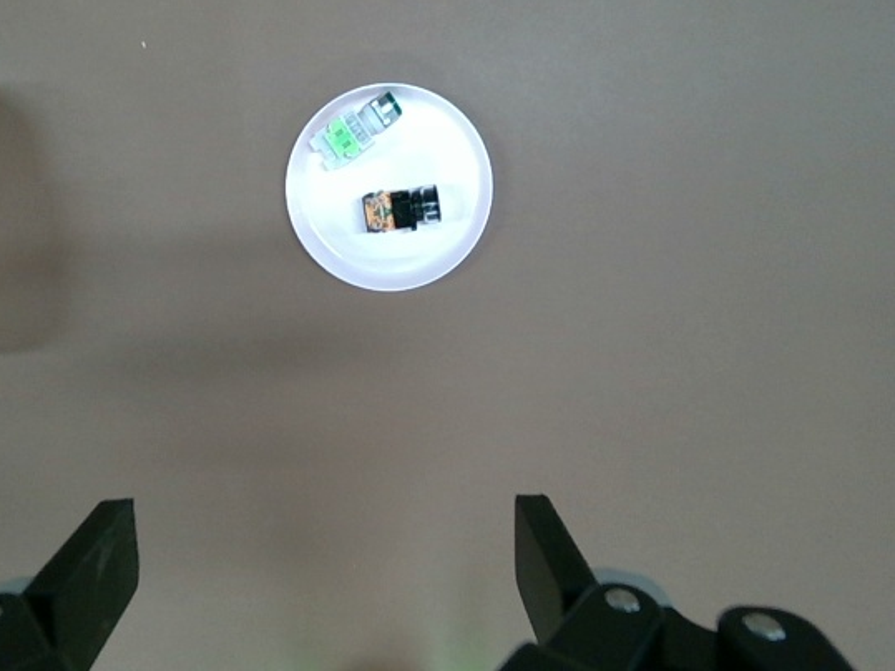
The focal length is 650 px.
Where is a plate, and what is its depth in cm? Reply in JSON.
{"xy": [432, 146], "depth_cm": 57.9}
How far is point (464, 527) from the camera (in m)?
0.652
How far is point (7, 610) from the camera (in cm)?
10.4
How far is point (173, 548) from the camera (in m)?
0.672
